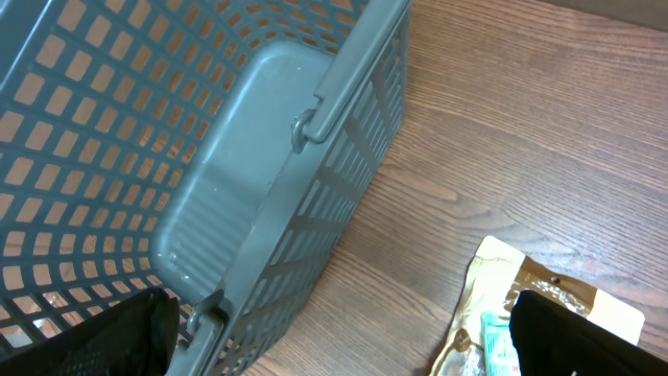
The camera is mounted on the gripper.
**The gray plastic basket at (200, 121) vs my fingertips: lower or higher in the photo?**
Higher.

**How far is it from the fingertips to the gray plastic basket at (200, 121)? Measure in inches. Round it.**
16in.

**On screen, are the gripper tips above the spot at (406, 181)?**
No.

